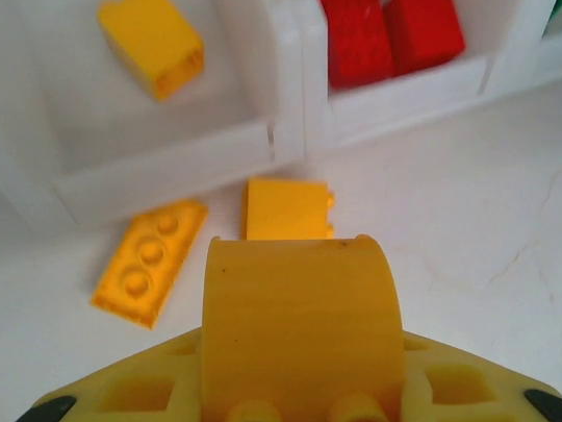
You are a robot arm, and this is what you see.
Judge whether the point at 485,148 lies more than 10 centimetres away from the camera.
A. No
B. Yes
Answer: B
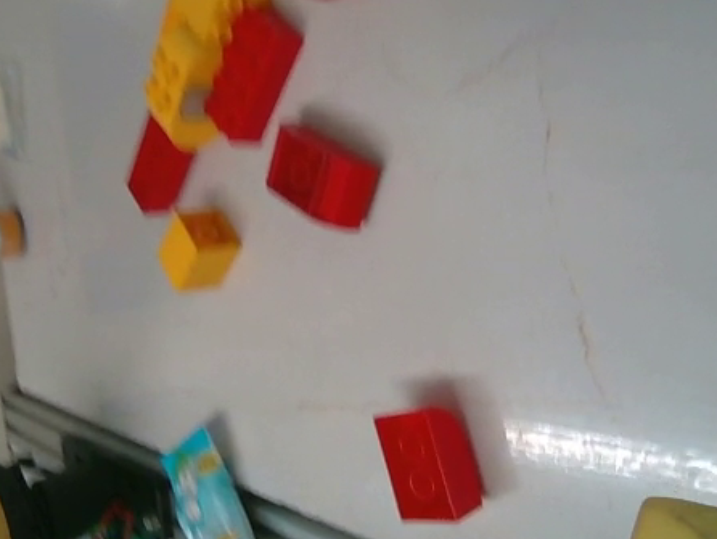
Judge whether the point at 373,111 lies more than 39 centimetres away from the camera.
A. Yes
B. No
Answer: B
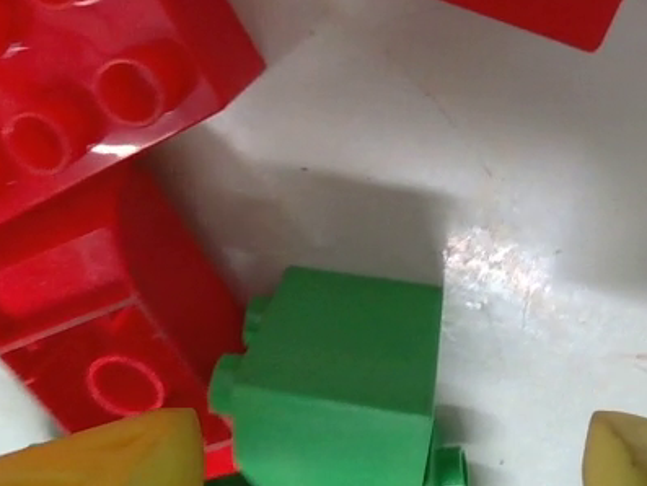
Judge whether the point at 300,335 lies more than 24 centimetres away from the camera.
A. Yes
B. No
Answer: B
